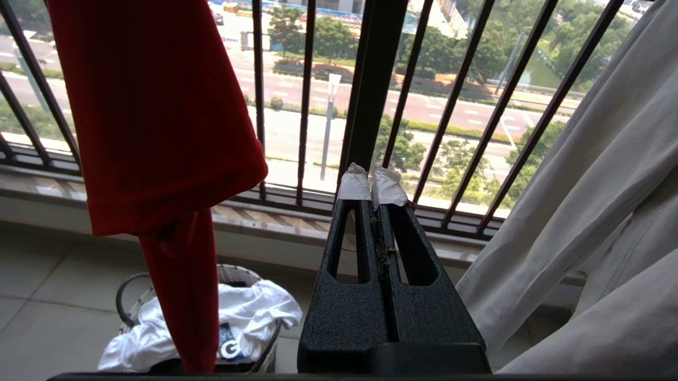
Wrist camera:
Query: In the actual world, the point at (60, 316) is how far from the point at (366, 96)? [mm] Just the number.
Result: 1018
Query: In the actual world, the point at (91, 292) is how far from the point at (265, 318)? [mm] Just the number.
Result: 611
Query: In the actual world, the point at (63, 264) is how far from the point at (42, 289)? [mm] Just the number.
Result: 81
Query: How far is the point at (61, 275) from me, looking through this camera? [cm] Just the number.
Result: 103.3
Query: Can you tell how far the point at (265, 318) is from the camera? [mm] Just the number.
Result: 742
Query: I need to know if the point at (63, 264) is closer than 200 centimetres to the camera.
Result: yes
